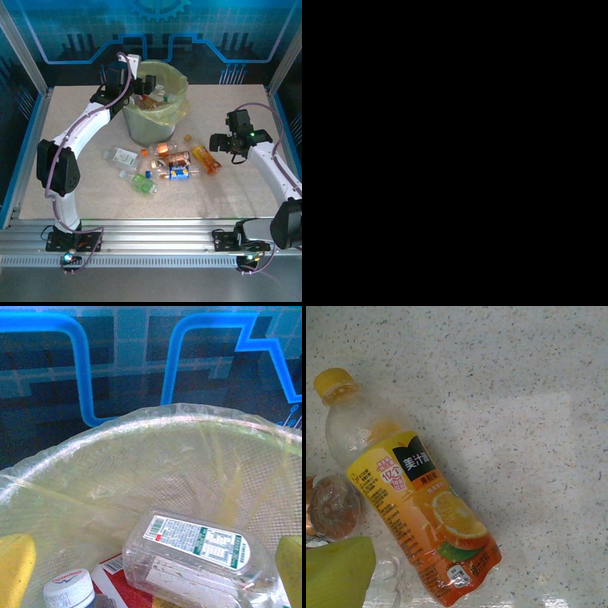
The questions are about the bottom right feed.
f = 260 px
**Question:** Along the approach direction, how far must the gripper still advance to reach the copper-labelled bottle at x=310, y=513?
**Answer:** 7.3 cm

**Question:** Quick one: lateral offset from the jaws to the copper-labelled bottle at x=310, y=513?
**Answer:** left 12.7 cm

